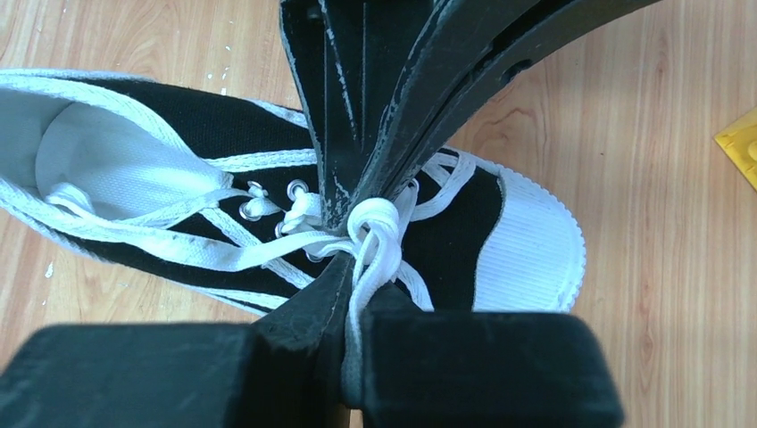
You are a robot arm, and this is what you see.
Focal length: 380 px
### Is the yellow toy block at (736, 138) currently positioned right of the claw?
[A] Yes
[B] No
A

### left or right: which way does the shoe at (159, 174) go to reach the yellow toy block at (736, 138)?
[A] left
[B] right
B

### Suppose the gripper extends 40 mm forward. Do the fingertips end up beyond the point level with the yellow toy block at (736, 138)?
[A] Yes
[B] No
B

